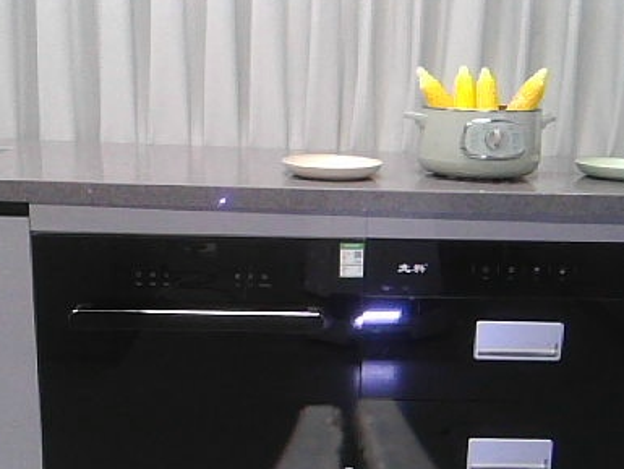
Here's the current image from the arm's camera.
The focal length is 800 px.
The estimated depth of the spot at 397,213 from the camera is 141 centimeters.
Comparing how far the spot at 109,150 and the spot at 232,414 are from the camera, the nearer is the spot at 232,414.
Checking the spot at 190,114 against the spot at 174,237, the farther from the camera turns out to be the spot at 190,114.
The spot at 247,315 lies at roughly 143 centimeters from the camera.
The spot at 200,312 lies at roughly 144 centimeters from the camera.
